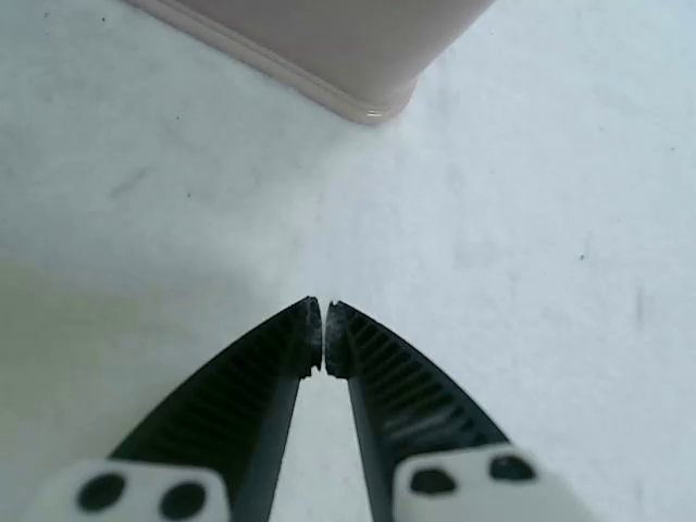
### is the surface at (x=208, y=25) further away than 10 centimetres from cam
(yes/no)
Yes

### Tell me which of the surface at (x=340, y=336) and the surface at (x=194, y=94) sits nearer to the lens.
The surface at (x=340, y=336)

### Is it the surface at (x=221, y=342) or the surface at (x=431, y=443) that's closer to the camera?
The surface at (x=431, y=443)

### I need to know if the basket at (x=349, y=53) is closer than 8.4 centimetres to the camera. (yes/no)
No

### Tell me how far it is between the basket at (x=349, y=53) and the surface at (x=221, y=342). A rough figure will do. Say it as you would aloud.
Ten centimetres

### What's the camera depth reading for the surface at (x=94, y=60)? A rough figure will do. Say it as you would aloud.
Sixteen centimetres

